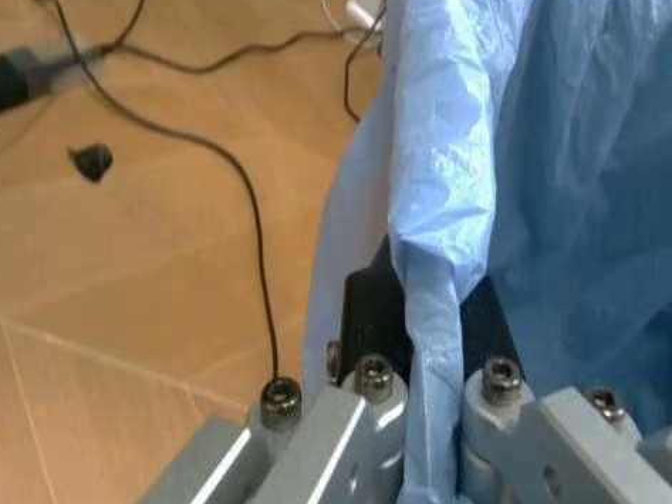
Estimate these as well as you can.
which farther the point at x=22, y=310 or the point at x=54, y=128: The point at x=54, y=128.
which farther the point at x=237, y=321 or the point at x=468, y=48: The point at x=237, y=321.
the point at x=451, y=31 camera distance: 4.6in.
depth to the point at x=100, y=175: 26.2in.
